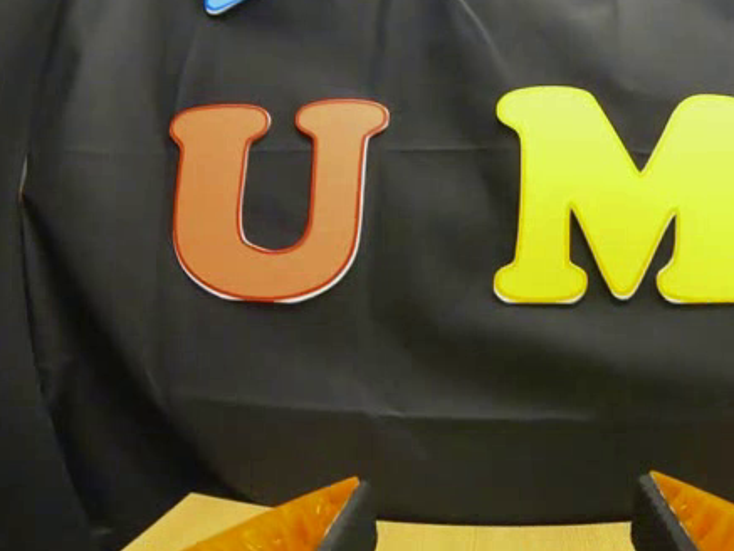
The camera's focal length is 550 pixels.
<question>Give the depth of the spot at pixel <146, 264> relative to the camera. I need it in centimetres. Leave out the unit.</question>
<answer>48.0</answer>
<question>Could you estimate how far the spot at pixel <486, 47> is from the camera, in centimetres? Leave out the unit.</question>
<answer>40.0</answer>
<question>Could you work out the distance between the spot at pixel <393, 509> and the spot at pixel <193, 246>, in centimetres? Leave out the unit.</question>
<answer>31.8</answer>
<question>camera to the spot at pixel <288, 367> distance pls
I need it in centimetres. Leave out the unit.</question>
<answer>45.6</answer>
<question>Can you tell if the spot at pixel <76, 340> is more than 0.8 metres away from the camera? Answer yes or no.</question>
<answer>No.</answer>
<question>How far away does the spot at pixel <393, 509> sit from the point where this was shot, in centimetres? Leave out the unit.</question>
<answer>44.7</answer>
